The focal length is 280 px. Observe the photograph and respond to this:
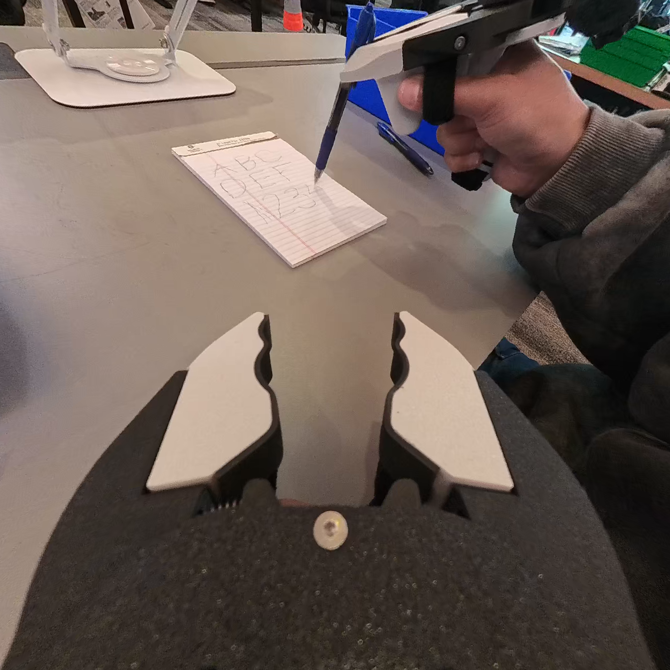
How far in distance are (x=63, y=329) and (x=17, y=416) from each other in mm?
55

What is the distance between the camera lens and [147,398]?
0.162 m

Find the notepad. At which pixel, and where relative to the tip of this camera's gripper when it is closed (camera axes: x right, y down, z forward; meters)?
[280,198], offset (-0.055, -0.130, 0.144)

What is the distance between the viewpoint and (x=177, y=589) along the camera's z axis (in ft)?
0.139

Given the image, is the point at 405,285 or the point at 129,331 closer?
the point at 129,331

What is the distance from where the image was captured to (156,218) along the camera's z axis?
24.3 centimetres

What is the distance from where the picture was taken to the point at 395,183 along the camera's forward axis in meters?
0.352

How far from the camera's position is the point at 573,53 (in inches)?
50.04

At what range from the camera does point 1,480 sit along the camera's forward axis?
0.430 feet

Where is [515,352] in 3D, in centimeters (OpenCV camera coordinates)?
(26.3, 2.6, 40.9)

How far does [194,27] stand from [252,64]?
3.593 m

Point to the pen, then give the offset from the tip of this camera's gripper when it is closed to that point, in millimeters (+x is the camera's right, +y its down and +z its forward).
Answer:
[328, 145], offset (-5, -173, 128)

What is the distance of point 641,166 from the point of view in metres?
0.189

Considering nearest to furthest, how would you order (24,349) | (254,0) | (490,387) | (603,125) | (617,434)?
(490,387) → (24,349) → (603,125) → (617,434) → (254,0)

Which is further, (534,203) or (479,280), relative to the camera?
(479,280)

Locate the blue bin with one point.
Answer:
(376, 94)

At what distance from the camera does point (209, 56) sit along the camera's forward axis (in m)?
0.474

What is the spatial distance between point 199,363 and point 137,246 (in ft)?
0.615

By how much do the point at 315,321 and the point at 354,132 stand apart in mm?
353

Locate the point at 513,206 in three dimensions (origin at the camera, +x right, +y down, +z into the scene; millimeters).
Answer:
(162, -117, 255)
